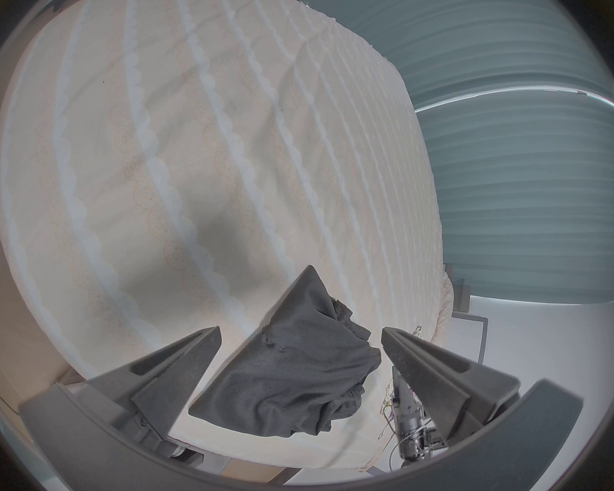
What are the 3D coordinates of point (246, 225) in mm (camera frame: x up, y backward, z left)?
(20, -168, 60)

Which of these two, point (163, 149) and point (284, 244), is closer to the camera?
point (163, 149)

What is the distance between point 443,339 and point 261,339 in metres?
1.372

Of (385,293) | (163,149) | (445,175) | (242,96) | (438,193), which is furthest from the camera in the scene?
(438,193)

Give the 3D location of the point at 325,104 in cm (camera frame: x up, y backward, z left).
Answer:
(24.1, -25.1, -3.4)

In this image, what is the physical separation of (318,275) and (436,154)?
152.2 centimetres

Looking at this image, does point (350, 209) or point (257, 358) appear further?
point (350, 209)

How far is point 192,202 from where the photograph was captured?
0.133m

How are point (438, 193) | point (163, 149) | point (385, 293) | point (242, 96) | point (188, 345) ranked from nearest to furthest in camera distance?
point (188, 345), point (163, 149), point (242, 96), point (385, 293), point (438, 193)

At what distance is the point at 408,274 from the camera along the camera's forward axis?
0.514 meters

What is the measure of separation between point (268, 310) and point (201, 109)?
22.4 cm

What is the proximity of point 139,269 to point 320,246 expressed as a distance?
20.3cm

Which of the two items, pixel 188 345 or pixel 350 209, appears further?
pixel 350 209

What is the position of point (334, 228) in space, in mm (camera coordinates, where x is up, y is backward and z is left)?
(25, -260, -40)

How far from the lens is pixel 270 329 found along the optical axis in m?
0.173

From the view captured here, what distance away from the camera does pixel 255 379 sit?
0.530 feet

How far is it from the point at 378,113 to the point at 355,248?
1.324ft

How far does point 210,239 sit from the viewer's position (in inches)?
5.67

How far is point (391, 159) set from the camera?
1.407 ft

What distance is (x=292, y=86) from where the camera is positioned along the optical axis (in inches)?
7.99

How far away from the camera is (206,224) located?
0.464ft

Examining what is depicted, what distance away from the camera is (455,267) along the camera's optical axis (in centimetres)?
149.1

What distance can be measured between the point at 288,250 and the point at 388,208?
30.4 centimetres
